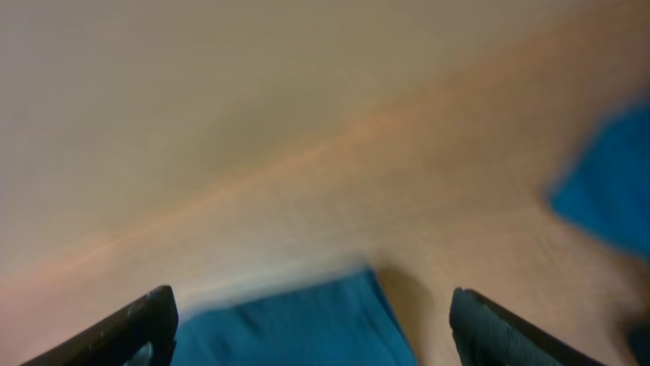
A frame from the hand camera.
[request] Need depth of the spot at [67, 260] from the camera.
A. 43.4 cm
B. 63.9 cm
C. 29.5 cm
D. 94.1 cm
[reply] A
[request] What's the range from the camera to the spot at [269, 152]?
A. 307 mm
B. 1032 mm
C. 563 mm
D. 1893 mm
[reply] A
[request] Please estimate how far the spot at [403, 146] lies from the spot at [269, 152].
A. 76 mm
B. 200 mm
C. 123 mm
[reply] C
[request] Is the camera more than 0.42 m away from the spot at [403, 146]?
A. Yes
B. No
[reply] B
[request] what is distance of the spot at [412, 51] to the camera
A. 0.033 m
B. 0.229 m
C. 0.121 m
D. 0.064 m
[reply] B
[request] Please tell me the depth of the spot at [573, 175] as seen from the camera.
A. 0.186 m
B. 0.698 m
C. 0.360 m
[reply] A
